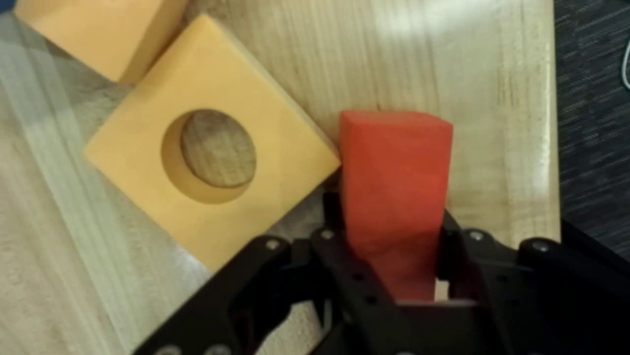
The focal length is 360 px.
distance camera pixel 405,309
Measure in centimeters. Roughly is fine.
9 cm
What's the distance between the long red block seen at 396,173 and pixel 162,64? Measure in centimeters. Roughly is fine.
9 cm
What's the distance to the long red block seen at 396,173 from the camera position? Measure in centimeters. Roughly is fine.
13 cm
